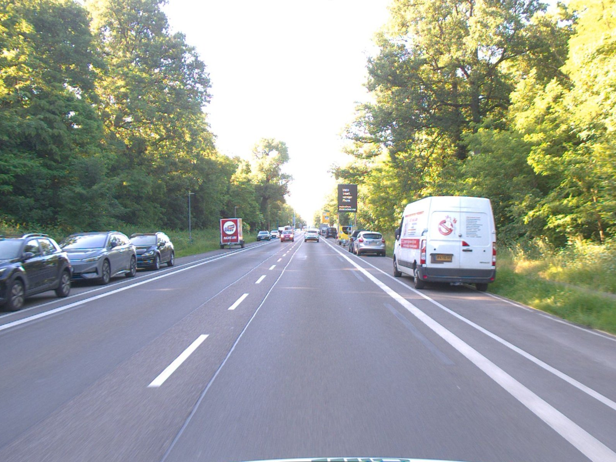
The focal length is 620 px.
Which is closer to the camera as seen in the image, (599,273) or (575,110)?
(599,273)

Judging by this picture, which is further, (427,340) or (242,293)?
(242,293)

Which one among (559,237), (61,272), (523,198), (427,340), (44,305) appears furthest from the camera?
(523,198)

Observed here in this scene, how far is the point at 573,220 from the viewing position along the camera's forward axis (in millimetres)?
26929

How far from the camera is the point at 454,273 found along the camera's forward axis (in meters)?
16.1

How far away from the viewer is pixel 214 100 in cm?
5627

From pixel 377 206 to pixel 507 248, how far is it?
45.5 metres

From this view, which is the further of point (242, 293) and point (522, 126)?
point (522, 126)

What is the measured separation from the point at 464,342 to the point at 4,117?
31.4 meters

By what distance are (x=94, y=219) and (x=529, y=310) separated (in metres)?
29.9

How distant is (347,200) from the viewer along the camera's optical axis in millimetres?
72193

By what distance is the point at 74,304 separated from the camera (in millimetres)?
13883

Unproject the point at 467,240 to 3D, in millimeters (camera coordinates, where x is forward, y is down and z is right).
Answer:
(16149, 239, 4180)

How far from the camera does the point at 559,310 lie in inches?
488

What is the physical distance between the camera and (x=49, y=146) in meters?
36.7

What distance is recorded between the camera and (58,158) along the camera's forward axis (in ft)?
121

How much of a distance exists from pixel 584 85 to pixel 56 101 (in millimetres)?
31850

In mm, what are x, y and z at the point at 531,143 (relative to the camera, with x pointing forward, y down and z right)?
(30111, -4086, 10983)

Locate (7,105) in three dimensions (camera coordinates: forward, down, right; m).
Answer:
(39.76, -7.54, -18.93)

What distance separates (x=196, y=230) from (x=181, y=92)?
26375mm

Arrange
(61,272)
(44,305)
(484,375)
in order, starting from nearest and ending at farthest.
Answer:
(484,375) < (44,305) < (61,272)

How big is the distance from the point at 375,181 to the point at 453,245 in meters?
58.1

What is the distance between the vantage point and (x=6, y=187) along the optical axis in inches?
1280
